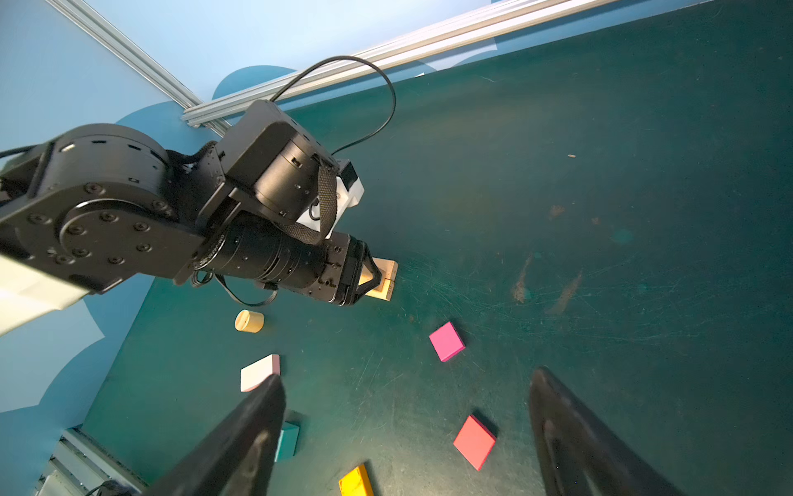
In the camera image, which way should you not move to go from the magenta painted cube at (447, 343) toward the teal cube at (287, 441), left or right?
right
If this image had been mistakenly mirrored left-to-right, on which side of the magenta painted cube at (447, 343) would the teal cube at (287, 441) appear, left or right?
right
